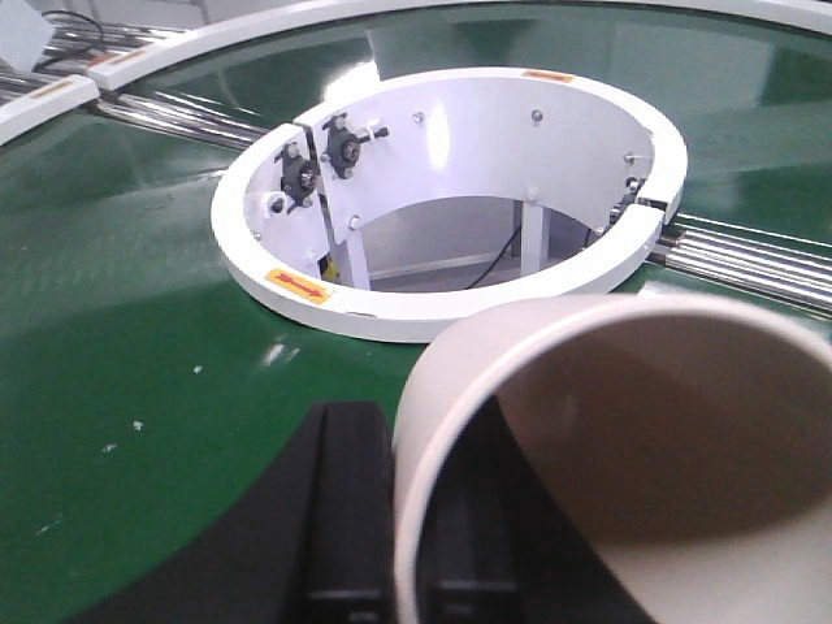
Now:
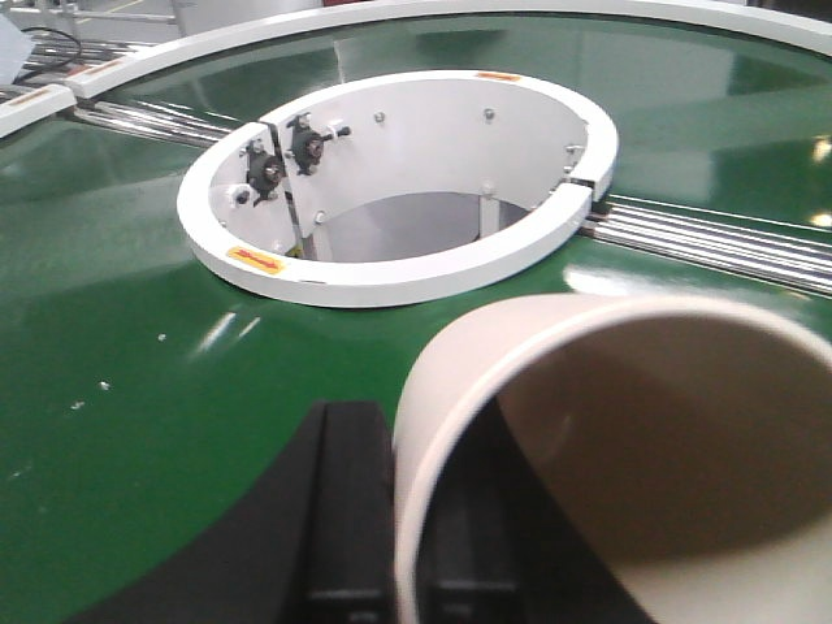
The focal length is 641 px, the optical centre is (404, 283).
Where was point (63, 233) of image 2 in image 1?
[89, 243]
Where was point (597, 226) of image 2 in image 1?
[669, 253]
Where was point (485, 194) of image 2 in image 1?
[529, 200]
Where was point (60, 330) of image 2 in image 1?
[88, 358]
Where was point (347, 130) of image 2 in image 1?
[385, 131]
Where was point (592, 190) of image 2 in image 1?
[664, 212]
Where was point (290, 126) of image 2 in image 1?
[326, 128]
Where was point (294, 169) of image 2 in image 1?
[329, 173]
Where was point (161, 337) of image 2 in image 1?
[198, 369]
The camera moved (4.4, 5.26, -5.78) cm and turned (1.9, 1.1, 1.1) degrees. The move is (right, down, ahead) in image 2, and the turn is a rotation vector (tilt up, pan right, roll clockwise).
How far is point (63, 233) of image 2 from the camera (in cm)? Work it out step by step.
Match in image 1: (89, 243)
Lens distortion: small
With the camera's turn undone = (89, 243) rotated by (-1.9, -1.1, -1.1) degrees = (74, 270)
Disparity in y = 270 − 233 = 37 px
Pixels from centre = 270 − 283 = -13 px
Depth = (focal length × move down − pixels from centre × move ahead) ÷ disparity = (641 × 5.26 − (-13) × (-5.78)) ÷ 37 = (3371.66 − 75.14) ÷ 37 = 3296.52 ÷ 37 = 89.1 cm
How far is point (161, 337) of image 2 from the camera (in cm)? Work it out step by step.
Match in image 1: (198, 369)
Lens distortion: small
With the camera's turn undone = (198, 369) rotated by (-1.9, -1.1, -1.1) degrees = (185, 395)
Disparity in y = 395 − 337 = 58 px
Pixels from centre = 395 − 283 = 112 px
Depth = (focal length × move down − pixels from centre × move ahead) ÷ disparity = (641 × 5.26 − 112 × (-5.78)) ÷ 58 = (3371.66 − (-647.36)) ÷ 58 = 4019.02 ÷ 58 = 69.3 cm
